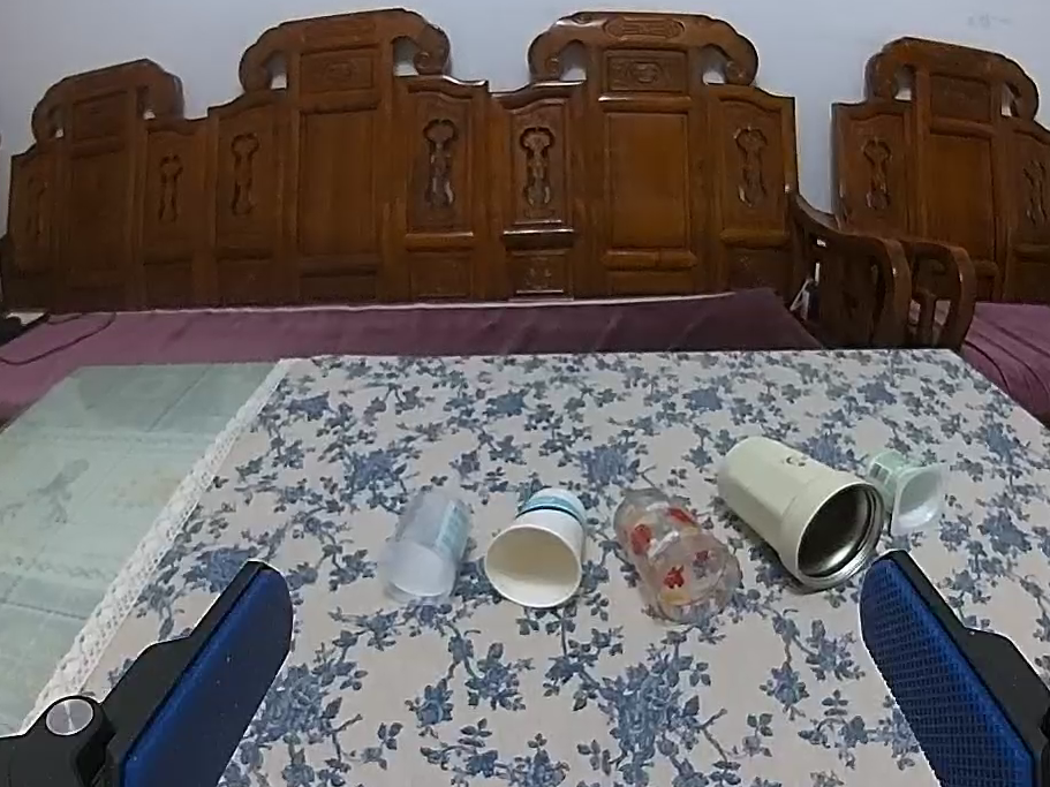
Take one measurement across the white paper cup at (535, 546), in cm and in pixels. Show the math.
Real span ≈ 6.7 cm
Edges: (491, 541), (583, 553)
Span in pixels = √((583 − 491)² + (553 − 541)²) = 93 px
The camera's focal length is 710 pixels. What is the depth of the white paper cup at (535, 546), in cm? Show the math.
Distance from the camera = focal length × real span / span in pixels = 710 × 6.7 / 93 = 51.2 cm
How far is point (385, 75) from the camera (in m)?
1.506
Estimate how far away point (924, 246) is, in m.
1.116
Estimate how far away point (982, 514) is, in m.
0.594
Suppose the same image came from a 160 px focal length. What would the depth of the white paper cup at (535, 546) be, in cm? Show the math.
Distance from the camera = focal length × real span / span in pixels = 160 × 6.7 / 93 = 11.5 cm
